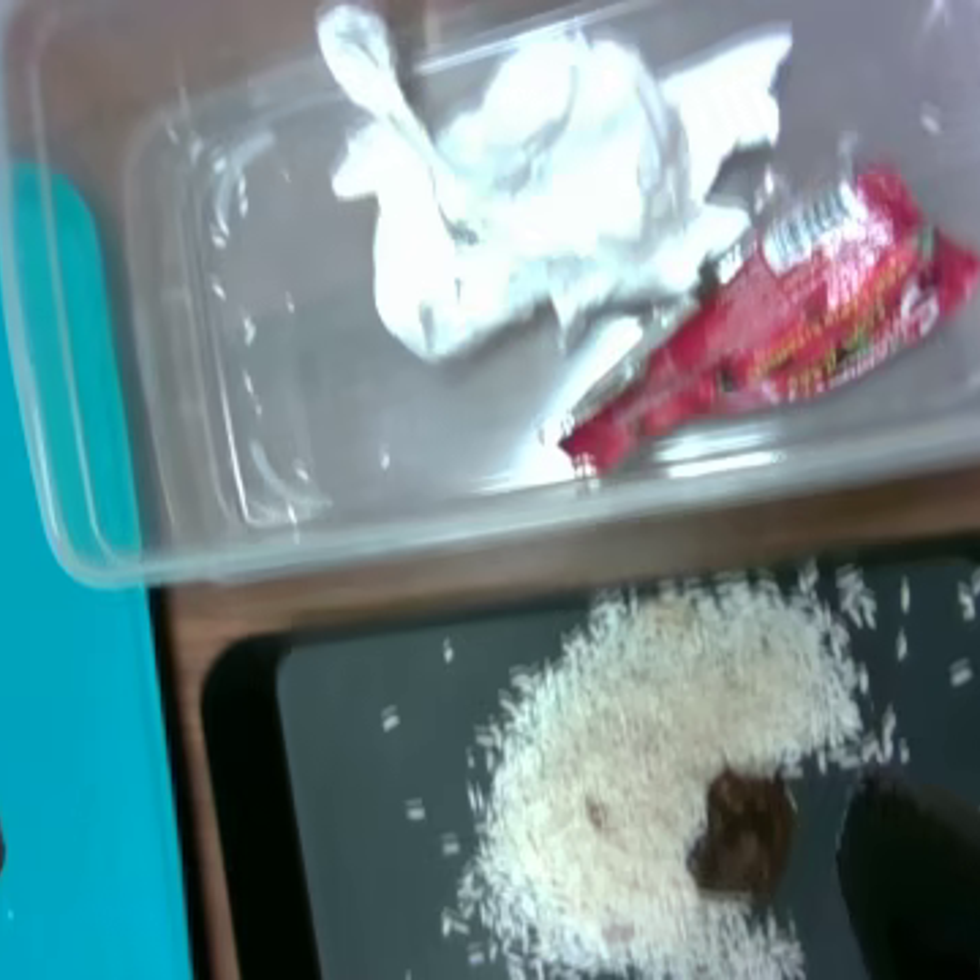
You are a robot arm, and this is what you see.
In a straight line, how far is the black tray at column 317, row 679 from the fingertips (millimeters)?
244

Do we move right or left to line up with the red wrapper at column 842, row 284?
right

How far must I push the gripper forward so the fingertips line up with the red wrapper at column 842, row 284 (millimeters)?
201

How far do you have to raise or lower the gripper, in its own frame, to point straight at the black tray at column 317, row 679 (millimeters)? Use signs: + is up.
-133

